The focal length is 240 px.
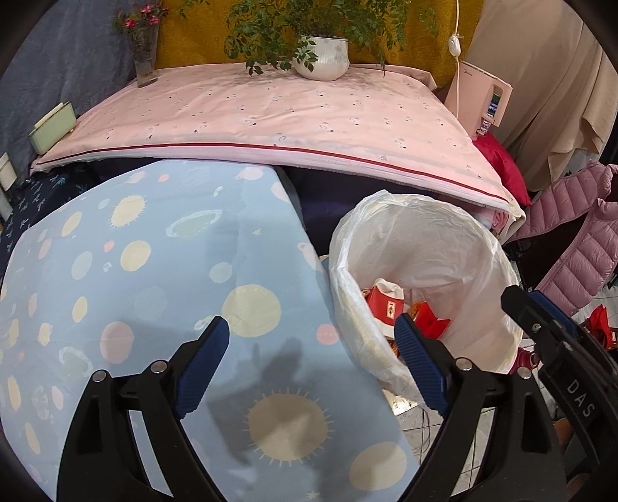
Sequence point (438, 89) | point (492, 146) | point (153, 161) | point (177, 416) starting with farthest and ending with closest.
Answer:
point (438, 89), point (492, 146), point (153, 161), point (177, 416)

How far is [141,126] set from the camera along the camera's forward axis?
0.330 m

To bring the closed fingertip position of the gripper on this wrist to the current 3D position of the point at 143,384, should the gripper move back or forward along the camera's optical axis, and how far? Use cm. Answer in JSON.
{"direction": "back", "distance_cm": 7.4}

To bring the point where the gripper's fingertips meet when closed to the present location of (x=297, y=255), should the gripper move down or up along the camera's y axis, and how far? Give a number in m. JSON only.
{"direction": "up", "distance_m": 0.030}

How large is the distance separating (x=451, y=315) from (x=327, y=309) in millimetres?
253

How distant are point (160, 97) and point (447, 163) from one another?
72.7cm

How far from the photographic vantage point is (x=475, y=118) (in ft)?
1.648

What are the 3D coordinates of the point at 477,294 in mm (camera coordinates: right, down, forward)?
(240, 63, 274)

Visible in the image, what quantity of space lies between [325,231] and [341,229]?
39.9 cm

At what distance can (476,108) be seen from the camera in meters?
0.478

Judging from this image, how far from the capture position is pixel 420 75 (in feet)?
2.042

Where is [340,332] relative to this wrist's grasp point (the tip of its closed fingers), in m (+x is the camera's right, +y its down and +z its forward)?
(0.027, 0.035, 0.061)

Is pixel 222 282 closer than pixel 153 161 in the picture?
Yes

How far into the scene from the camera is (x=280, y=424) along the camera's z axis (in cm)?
14.7

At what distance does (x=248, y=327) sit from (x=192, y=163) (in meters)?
0.281

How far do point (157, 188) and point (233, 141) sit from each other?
135 millimetres

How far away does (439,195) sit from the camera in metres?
0.328

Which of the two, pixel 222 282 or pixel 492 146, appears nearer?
pixel 222 282

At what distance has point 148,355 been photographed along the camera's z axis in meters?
0.165

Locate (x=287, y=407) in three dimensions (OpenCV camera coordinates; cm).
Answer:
(-1.7, 12.3, 15.6)

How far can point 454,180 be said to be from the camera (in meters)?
0.302

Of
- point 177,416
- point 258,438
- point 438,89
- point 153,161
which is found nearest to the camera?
point 177,416

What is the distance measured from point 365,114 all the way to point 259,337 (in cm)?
43.5

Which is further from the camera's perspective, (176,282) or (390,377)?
(176,282)

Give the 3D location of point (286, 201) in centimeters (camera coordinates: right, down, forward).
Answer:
(-3.0, -6.2, 29.4)

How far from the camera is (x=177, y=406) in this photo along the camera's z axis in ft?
0.184

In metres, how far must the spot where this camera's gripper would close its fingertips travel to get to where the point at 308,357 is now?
0.073
